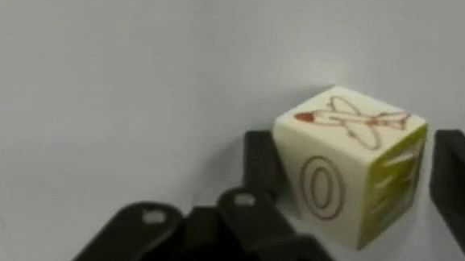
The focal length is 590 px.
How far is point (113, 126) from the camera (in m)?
0.147
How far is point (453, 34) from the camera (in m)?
0.202
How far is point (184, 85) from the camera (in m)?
0.153
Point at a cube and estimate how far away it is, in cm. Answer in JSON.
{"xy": [350, 138], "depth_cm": 14.3}
